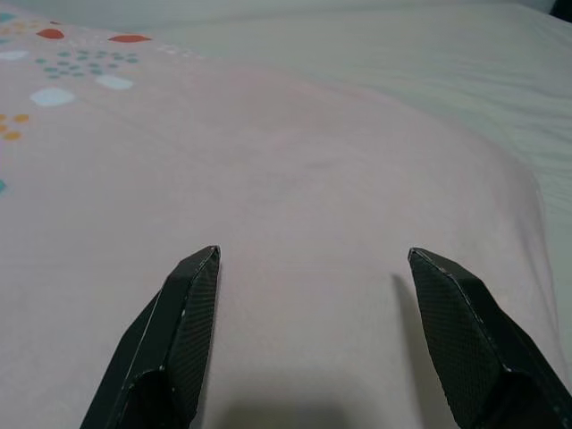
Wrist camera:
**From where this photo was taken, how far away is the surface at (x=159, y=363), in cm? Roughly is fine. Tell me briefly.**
The camera is separated from the surface at (x=159, y=363) by 7 centimetres.

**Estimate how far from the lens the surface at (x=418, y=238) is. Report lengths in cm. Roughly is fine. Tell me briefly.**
The camera is separated from the surface at (x=418, y=238) by 15 centimetres.

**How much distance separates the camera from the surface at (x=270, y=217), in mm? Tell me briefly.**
From the lens, the surface at (x=270, y=217) is about 149 millimetres away.

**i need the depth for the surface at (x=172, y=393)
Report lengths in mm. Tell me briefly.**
The range from the camera to the surface at (x=172, y=393) is 68 millimetres.

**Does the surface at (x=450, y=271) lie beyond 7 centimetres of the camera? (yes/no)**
yes

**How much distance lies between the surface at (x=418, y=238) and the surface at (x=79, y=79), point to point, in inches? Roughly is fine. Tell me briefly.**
The surface at (x=418, y=238) and the surface at (x=79, y=79) are 8 inches apart.

